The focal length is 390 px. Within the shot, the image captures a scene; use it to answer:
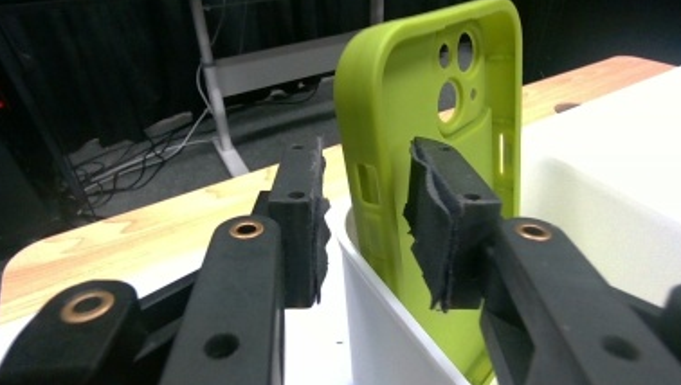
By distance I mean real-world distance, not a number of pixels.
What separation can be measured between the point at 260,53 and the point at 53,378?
1.688 m

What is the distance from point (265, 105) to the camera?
2.075m

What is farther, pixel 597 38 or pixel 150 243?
pixel 597 38

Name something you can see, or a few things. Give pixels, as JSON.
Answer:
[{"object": "green phone case", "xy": [436, 134]}]

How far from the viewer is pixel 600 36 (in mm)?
1267

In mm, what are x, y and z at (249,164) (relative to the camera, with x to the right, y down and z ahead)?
(-373, -115, 1606)

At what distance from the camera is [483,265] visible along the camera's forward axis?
7.9 centimetres

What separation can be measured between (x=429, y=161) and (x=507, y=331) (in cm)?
4.0

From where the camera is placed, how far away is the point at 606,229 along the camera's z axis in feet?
0.461

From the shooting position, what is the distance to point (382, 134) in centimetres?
9.3

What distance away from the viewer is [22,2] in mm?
684

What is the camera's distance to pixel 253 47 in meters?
1.862

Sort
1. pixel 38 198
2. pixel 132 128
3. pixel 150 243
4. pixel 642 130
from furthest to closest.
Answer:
pixel 132 128 → pixel 38 198 → pixel 642 130 → pixel 150 243

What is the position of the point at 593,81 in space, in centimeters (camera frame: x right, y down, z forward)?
(33.6, -14.7, 51.3)

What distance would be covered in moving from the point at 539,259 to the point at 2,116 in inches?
53.78

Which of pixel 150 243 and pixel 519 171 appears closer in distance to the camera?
pixel 519 171

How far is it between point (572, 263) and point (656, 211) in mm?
89

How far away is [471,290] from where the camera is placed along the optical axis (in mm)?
83
